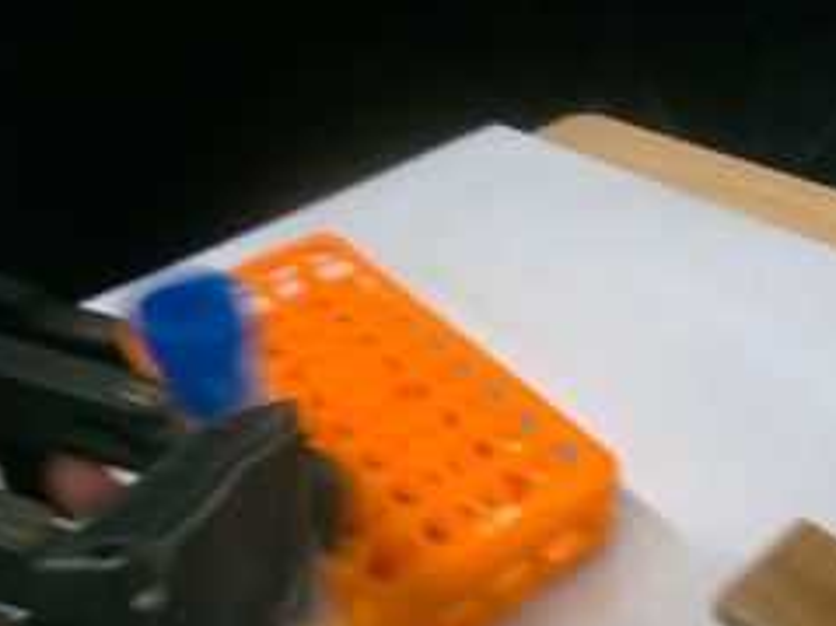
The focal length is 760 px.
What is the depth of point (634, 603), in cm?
27.9
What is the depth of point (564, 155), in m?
0.571
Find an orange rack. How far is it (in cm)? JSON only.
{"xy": [480, 477], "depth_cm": 26.7}
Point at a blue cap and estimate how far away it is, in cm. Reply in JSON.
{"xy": [187, 309], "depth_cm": 16.6}
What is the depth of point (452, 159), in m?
0.590
